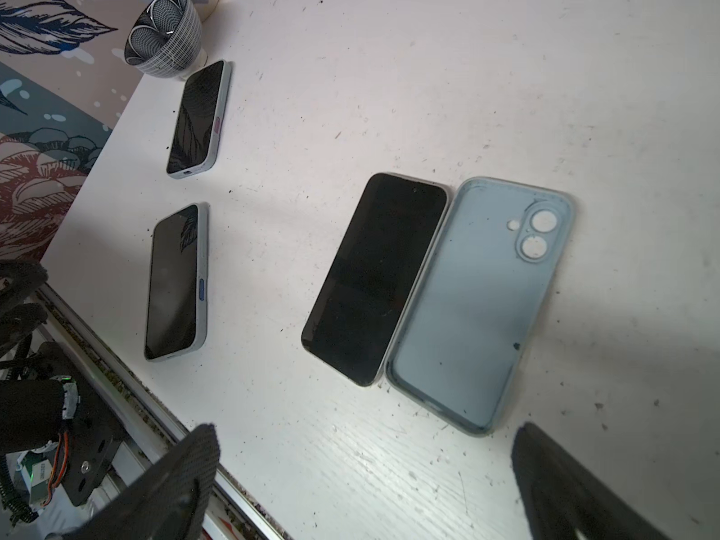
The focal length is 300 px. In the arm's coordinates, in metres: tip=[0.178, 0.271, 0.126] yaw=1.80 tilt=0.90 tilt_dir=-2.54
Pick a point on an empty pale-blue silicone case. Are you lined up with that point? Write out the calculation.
Empty pale-blue silicone case: at (474, 304)
Spot straight below the gripper: (436, 410)
Error right in the image ~ 0.029 m
Error up in the image ~ 0.060 m
Image right, in the arm's axes = (cos(yaw), sin(yaw)) = (cos(1.80), sin(1.80)) = (-0.227, 0.974)
Image up, in the arm's axes = (-sin(yaw), cos(yaw)) = (-0.974, -0.227)
Move = error right * image right + error up * image up = 0.029 * (-0.227, 0.974) + 0.060 * (-0.974, -0.227) = (-0.065, 0.015) m
Target = tip + move = (0.178, 0.271) + (-0.065, 0.015) = (0.113, 0.286) m
Length of the move = sqrt((-0.065)**2 + 0.015**2) = 0.067 m
Lined up (within 0.02 m)? 0.067 >= 0.02, so no
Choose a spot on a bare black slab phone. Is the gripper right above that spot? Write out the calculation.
Bare black slab phone: at (373, 276)
Spot straight below the gripper: (436, 410)
Error right in the image ~ -0.039 m
Error up in the image ~ 0.086 m
Image right, in the arm's axes = (cos(yaw), sin(yaw)) = (cos(1.80), sin(1.80)) = (-0.227, 0.974)
Image up, in the arm's axes = (-sin(yaw), cos(yaw)) = (-0.974, -0.227)
Move = error right * image right + error up * image up = -0.039 * (-0.227, 0.974) + 0.086 * (-0.974, -0.227) = (-0.075, -0.058) m
Target = tip + move = (0.178, 0.271) + (-0.075, -0.058) = (0.103, 0.213) m
Length of the move = sqrt((-0.075)**2 + (-0.058)**2) = 0.095 m
Lined up (within 0.02 m)? 0.095 >= 0.02, so no
